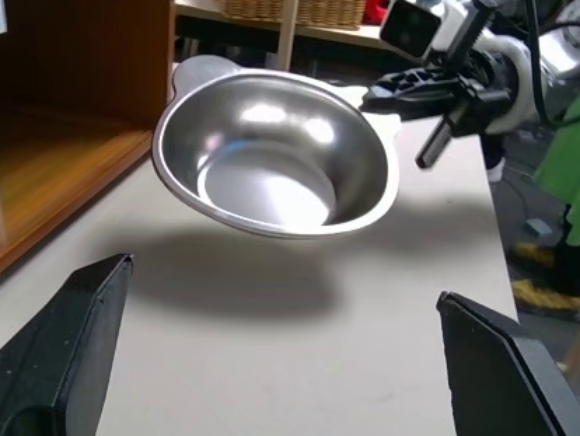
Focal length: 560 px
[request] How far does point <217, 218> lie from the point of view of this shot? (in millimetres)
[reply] 282 millimeters
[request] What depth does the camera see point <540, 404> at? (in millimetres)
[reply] 76 millimeters
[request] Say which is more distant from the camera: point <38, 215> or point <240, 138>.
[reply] Point <240, 138>
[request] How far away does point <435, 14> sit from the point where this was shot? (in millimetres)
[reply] 391 millimeters
